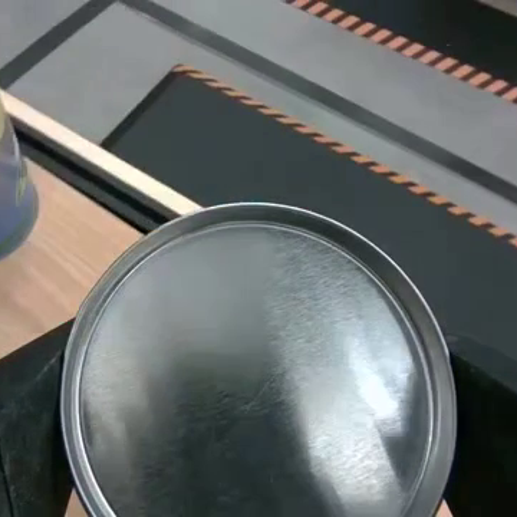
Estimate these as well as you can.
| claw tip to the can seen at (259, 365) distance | 24 mm |
